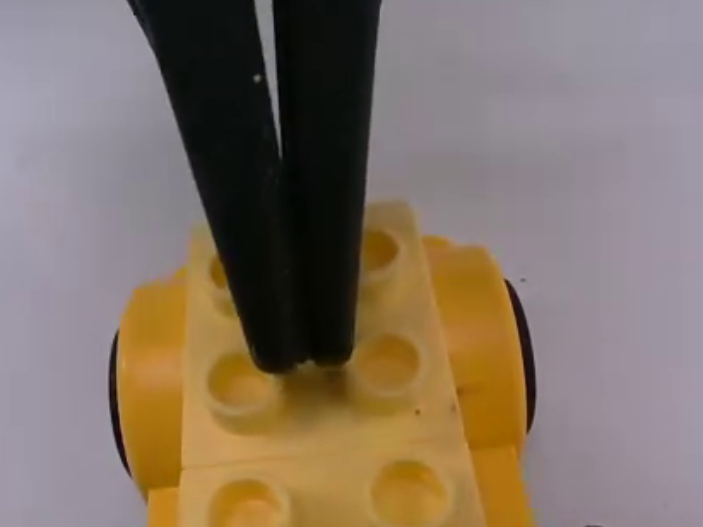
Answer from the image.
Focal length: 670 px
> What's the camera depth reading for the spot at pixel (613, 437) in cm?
11.2 cm.
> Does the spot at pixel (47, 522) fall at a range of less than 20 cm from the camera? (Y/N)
Y.
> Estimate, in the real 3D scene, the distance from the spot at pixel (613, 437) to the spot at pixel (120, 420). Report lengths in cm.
8.0 cm.
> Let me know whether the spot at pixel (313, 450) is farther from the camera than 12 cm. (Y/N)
N.
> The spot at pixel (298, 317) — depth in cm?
6.7 cm.
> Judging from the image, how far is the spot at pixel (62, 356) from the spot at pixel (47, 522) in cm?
3.3 cm.
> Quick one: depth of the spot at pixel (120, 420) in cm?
8.9 cm.
